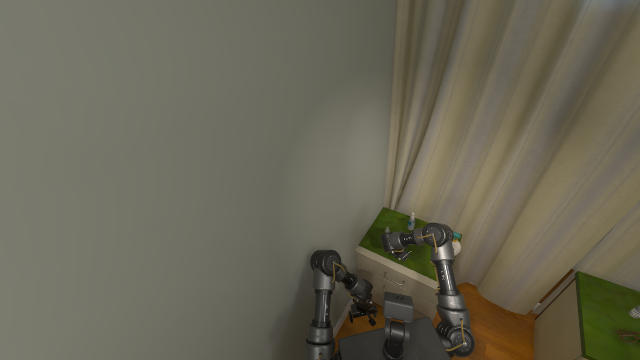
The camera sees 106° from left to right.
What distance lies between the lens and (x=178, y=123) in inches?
18.26

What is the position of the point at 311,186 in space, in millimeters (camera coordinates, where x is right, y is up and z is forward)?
(-32, -24, 917)

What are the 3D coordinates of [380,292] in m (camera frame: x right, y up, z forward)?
(0.407, -0.757, 1.642)

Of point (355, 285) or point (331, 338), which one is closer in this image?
point (331, 338)

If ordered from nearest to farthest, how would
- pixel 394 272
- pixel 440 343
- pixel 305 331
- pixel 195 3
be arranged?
pixel 195 3, pixel 440 343, pixel 305 331, pixel 394 272

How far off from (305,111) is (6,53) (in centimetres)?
58.1

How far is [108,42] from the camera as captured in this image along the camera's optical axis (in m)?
0.35

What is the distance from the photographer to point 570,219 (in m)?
1.15

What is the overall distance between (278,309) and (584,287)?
1511mm

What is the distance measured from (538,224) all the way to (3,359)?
1.79 m

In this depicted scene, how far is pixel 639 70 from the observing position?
783mm

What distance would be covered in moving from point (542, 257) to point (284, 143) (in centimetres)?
153.6

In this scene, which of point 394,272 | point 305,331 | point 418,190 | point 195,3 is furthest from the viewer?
point 418,190

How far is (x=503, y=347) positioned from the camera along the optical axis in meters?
1.53

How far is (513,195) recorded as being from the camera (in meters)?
1.28

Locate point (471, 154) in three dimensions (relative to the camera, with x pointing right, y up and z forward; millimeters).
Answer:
(775, 131, 1249)

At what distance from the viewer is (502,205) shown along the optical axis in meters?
1.32

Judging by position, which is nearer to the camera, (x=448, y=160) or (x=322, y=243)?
(x=322, y=243)

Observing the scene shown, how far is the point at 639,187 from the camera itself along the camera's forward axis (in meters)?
0.94

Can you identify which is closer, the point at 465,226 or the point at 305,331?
the point at 305,331

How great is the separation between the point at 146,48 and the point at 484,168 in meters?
1.42

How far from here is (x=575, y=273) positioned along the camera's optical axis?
130.4 centimetres

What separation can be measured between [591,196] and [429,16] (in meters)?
1.04
